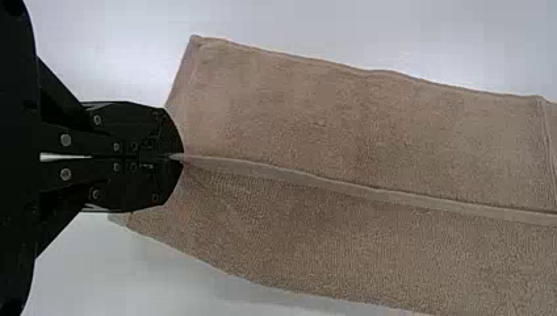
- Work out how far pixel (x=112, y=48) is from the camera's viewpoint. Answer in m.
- 0.385 m
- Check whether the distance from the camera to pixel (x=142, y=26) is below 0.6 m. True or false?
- True
